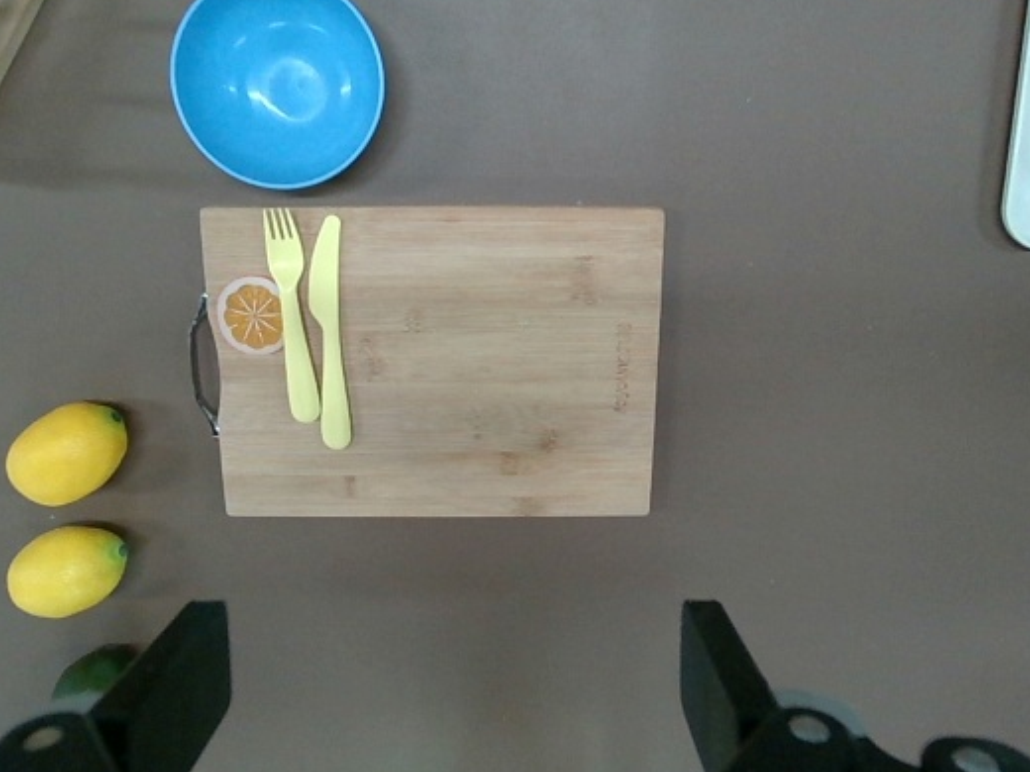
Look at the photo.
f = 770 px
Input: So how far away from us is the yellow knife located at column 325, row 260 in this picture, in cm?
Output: 55.0 centimetres.
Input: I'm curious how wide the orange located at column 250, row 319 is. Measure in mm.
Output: The orange located at column 250, row 319: about 47 millimetres.
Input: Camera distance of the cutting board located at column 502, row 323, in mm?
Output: It's 564 millimetres away.
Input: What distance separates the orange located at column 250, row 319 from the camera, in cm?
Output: Around 55.9 centimetres.
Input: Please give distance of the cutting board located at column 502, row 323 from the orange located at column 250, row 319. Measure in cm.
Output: I'd say 18.3 centimetres.
